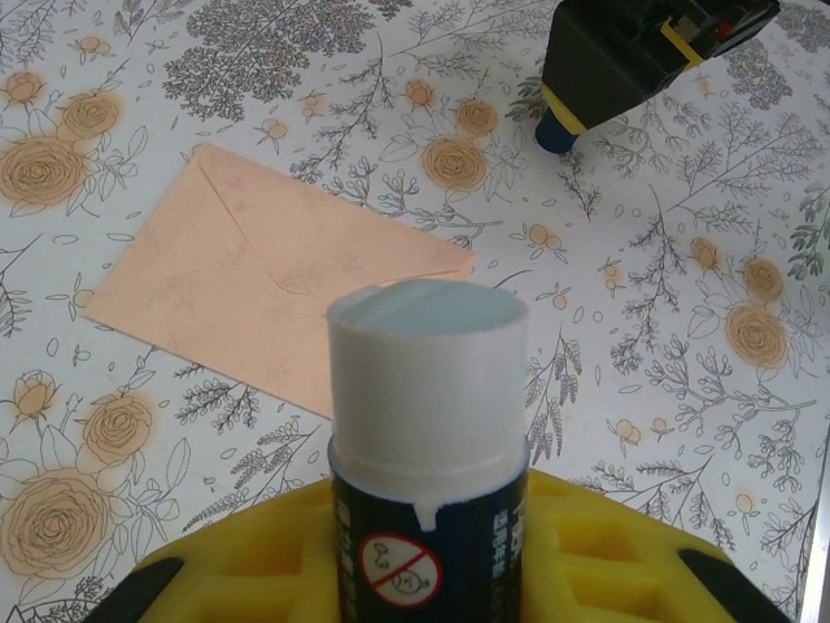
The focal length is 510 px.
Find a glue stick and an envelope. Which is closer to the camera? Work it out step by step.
Glue stick: pixel (428, 448), depth ≈ 5.3 cm
Envelope: pixel (231, 273), depth ≈ 24.9 cm
Comparison: 5.3 < 24.9
Closer to the camera: glue stick
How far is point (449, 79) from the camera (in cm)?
32.5
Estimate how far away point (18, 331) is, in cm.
22.6
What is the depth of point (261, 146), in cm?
28.3
